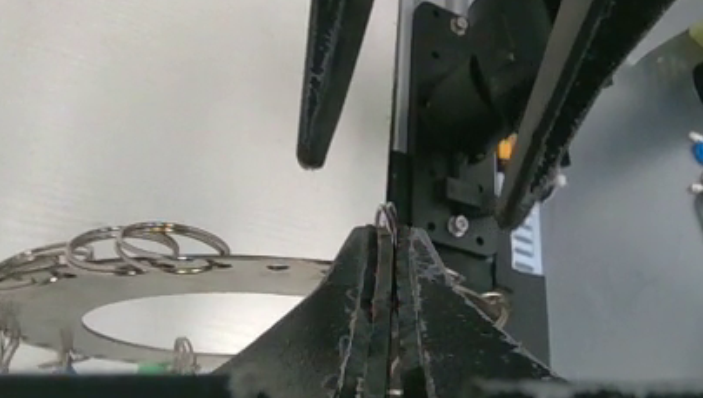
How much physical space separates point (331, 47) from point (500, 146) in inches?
17.03

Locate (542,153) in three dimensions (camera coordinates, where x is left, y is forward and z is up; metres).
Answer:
(-0.040, 0.154, 0.009)

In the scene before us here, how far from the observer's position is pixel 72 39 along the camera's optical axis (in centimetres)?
42.9

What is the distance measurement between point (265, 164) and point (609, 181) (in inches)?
11.95

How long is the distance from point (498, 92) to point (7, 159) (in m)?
0.27

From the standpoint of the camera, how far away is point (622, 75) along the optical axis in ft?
2.21

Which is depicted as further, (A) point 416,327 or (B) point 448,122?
(B) point 448,122

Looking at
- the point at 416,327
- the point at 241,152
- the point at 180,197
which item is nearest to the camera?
the point at 416,327

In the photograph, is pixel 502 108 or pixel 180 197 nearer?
pixel 180 197

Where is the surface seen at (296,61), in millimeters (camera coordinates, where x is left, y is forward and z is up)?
(35, 498, 91)

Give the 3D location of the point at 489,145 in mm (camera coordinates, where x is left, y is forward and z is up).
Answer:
(-96, 517, 37)

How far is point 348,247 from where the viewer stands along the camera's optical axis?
12.9 centimetres

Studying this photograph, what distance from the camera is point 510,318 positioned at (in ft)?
1.66

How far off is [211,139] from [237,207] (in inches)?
1.72

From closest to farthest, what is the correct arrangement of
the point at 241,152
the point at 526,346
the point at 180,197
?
the point at 180,197, the point at 241,152, the point at 526,346

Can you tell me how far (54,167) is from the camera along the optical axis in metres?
0.40

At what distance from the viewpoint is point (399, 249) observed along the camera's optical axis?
0.425 feet

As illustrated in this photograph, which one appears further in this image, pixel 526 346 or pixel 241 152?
pixel 526 346

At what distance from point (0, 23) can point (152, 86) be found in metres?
0.08

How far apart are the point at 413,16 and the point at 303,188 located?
0.18m

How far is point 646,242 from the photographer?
23.86 inches

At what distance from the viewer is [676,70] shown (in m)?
0.72

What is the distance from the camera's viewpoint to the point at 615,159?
62.5 cm
